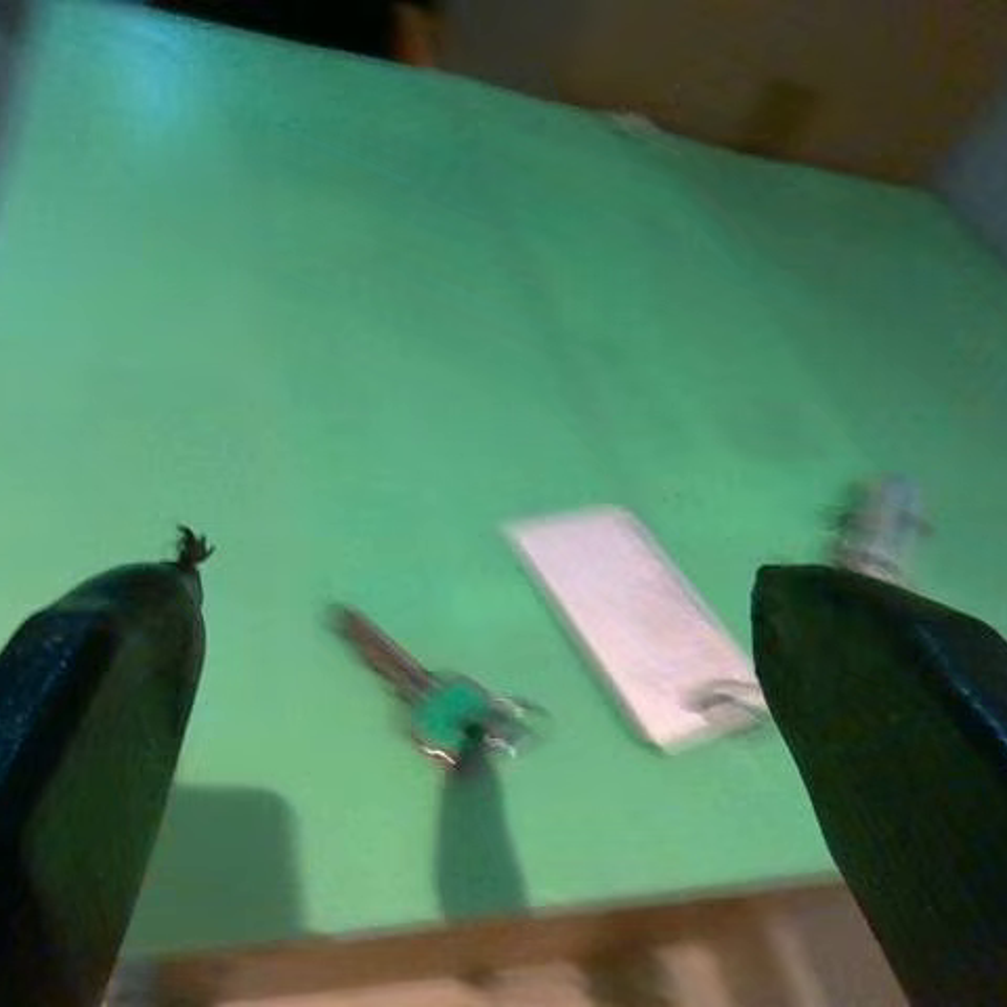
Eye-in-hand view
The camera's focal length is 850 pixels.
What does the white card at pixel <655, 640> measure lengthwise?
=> 80 mm
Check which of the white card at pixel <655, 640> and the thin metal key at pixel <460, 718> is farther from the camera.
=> the white card
